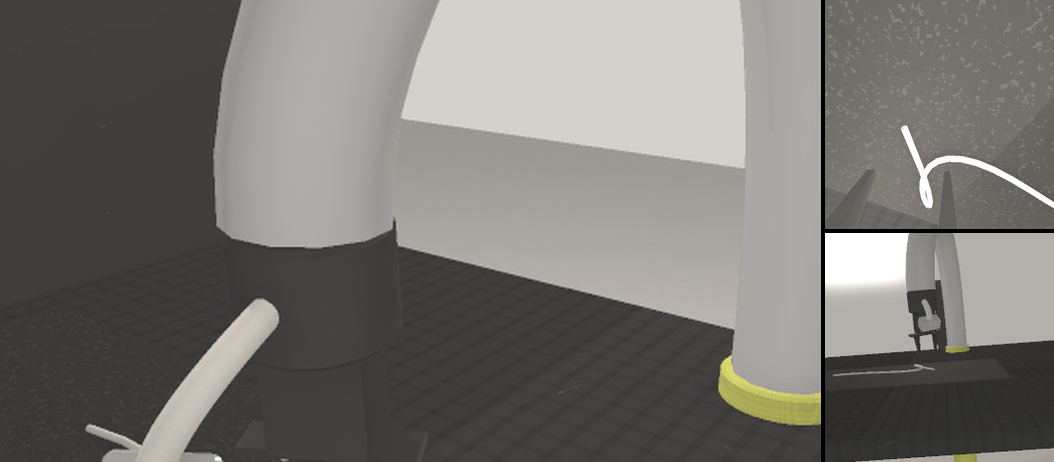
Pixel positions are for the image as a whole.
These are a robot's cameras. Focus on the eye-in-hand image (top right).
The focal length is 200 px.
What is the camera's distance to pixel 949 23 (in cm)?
11.2

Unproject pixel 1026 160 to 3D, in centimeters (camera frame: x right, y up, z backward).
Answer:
(7.7, -4.1, -16.7)

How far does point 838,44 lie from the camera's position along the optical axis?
0.130 metres

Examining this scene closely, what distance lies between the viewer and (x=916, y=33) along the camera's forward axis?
0.118 metres

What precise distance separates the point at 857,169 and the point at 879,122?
0.075 m

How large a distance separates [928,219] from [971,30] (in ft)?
0.755

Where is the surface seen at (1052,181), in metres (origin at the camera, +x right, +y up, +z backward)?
(0.106, -0.063, -0.178)

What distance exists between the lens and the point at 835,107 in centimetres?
16.1

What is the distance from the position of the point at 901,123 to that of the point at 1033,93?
0.103m

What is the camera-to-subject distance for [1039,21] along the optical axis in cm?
10.4

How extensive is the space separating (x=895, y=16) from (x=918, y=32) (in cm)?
1.6

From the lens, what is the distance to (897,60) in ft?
0.426

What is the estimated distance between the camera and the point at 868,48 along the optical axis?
0.420 feet

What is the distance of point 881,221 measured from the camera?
0.270m

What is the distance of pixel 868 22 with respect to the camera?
0.119m

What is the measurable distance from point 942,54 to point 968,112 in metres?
0.047

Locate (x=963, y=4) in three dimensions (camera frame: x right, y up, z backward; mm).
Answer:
(13, 60, -106)
